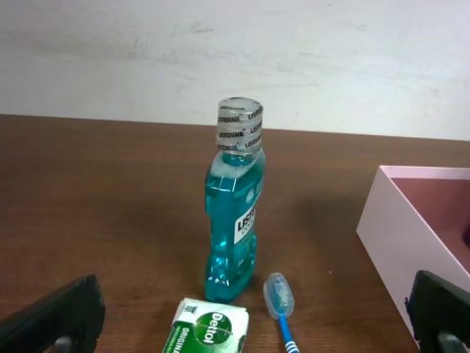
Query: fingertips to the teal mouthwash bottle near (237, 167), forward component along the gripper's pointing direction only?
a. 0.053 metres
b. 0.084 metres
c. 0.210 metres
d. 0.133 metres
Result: d
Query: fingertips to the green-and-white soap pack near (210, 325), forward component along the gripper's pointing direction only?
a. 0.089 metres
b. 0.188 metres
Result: a
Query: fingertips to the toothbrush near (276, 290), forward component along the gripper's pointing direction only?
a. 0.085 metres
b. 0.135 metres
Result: b
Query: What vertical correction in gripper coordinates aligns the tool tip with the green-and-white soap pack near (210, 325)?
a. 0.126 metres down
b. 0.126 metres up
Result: a
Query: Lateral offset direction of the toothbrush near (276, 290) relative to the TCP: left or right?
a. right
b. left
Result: a
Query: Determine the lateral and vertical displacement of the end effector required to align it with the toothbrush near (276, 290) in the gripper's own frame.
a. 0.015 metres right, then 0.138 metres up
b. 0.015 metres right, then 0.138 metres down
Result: b
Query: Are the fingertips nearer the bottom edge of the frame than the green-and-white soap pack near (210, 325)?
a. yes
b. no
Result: b
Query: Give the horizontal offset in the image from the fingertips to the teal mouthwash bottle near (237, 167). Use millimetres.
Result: 15 millimetres left.
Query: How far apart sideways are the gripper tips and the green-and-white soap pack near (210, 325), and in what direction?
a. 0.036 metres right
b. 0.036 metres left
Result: b
